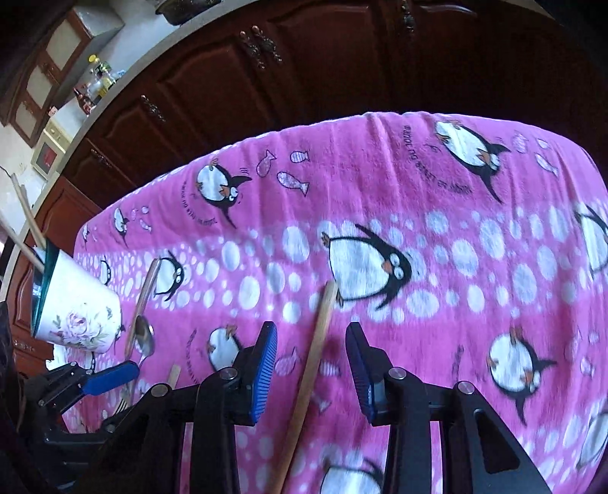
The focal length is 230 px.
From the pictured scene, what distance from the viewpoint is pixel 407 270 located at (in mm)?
132

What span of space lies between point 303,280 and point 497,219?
135 millimetres

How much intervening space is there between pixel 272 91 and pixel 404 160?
0.67 m

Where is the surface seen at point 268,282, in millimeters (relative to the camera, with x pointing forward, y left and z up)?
(166, 27, -9)

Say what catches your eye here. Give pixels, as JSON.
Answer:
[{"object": "white floral cup", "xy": [74, 308]}]

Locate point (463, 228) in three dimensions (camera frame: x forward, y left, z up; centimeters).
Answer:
(11.8, -9.5, 2.5)

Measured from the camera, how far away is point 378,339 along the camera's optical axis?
0.13 meters

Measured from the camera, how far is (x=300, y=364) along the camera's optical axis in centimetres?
13.7

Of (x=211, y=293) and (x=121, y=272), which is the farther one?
(x=121, y=272)

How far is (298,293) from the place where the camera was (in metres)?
0.15

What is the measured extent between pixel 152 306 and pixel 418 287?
239 mm

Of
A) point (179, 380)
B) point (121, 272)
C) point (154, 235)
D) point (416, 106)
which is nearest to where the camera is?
point (179, 380)

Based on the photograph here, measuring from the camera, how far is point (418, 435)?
48 millimetres

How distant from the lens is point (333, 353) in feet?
0.44

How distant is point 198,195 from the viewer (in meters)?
0.18

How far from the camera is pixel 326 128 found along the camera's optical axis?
5.58 inches

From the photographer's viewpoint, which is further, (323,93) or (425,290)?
(323,93)

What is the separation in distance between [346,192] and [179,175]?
16.5 cm
